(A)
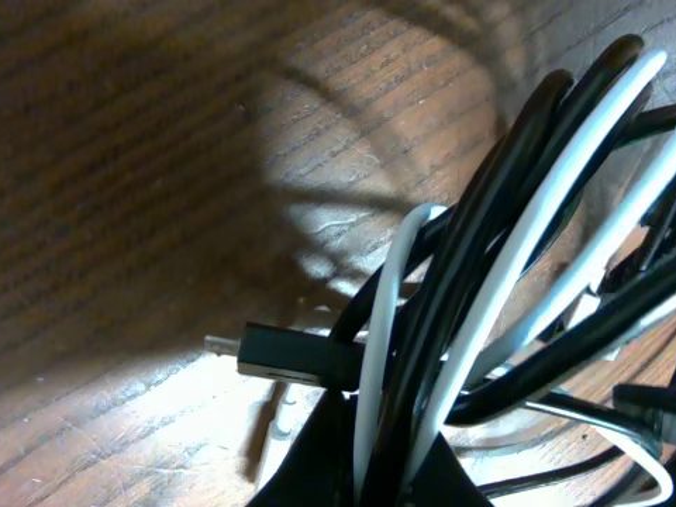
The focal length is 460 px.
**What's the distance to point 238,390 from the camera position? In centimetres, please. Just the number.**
11.3

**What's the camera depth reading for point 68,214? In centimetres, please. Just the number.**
8.6

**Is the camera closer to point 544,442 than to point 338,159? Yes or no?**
No.

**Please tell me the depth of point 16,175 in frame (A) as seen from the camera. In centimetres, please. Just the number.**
8.1

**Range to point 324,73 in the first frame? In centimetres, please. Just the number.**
9.4

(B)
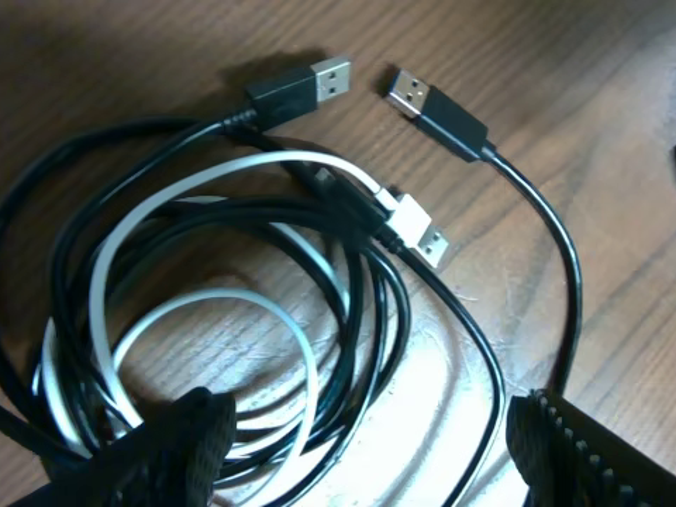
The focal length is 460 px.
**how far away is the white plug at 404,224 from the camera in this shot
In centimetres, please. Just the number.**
15.5

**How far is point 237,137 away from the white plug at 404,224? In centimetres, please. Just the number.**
6.1

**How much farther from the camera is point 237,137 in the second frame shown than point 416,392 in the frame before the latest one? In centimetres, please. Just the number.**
7.6

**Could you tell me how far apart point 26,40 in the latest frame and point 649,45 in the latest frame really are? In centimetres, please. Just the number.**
23.0

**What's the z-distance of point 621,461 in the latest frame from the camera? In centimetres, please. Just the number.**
6.2

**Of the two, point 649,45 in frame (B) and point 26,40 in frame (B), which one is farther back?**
point 649,45 in frame (B)

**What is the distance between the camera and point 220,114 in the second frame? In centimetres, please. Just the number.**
14.0

